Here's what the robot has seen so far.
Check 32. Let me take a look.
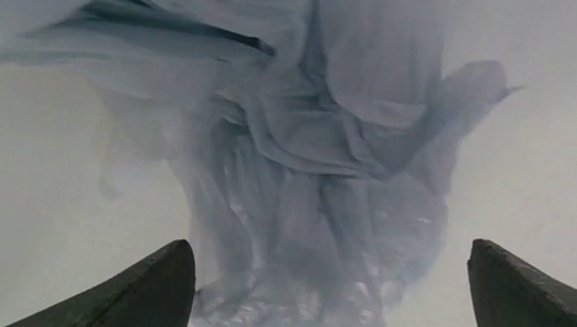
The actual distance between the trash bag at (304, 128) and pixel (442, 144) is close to 4.9 centimeters.
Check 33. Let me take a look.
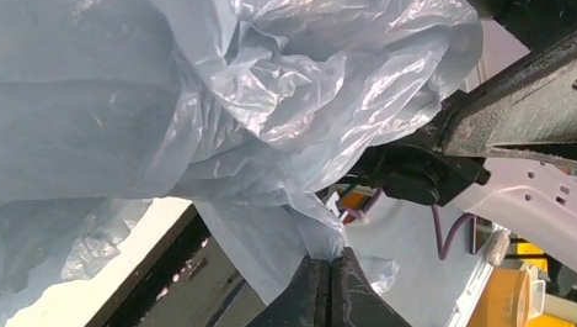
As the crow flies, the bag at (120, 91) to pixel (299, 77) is 3.8 centimeters.
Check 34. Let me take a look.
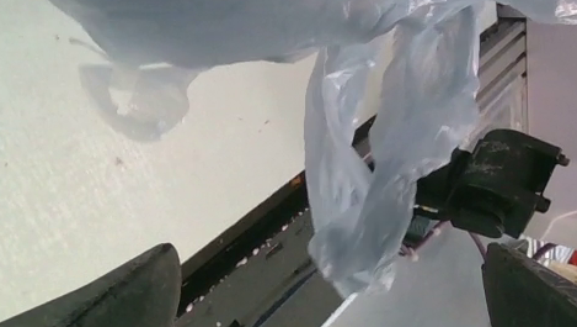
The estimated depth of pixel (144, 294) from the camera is 12.1 centimeters.
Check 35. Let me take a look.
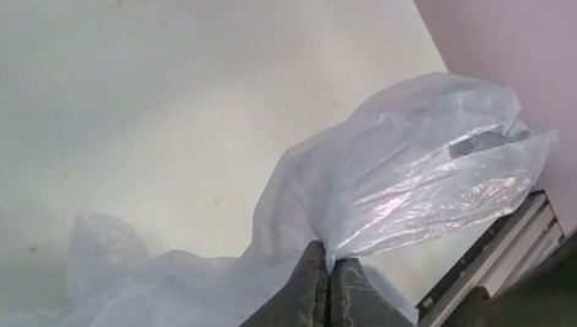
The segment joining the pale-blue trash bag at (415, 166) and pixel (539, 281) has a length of 10.6 centimeters.
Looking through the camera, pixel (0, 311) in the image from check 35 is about 36.1 centimeters away.
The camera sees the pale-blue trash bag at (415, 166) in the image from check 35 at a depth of 13.8 centimeters.
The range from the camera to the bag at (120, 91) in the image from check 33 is 11.5 centimeters.
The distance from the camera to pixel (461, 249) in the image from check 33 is 80.1 centimeters.
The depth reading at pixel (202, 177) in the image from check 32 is 18.8 centimeters.
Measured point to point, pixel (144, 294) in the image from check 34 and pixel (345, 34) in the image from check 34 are 8.1 centimeters apart.
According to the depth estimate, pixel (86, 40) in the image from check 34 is 29.8 centimeters from the camera.
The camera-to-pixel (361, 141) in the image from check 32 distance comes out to 18.0 centimeters.
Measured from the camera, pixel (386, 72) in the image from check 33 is 12.9 centimeters away.
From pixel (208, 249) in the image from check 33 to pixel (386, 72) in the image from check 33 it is 30.5 centimeters.
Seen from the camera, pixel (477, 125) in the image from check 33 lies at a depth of 12.4 centimeters.
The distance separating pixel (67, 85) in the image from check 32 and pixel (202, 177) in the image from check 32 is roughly 5.4 centimeters.
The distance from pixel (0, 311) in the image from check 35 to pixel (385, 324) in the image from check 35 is 35.0 centimeters.
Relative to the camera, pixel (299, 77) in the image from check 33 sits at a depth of 11.7 centimeters.
